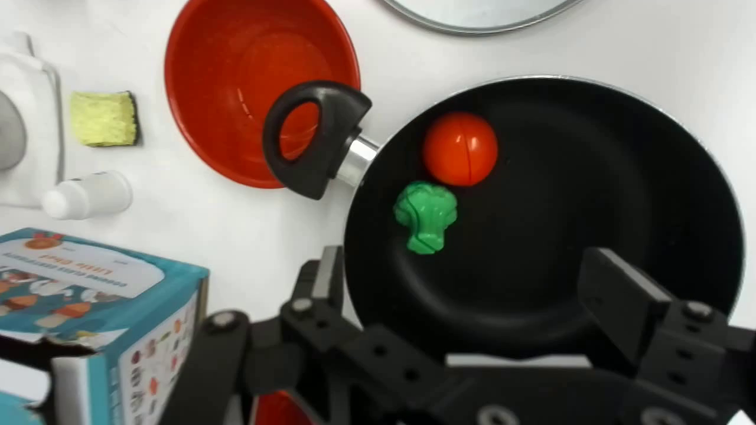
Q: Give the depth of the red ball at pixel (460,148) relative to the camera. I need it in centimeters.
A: 30.6 cm
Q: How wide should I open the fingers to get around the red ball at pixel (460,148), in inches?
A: 2.1 in
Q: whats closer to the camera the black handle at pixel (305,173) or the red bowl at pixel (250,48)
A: the black handle
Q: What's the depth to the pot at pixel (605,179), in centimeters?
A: 32.6 cm
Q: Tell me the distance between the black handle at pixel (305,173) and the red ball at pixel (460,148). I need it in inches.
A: 4.3 in
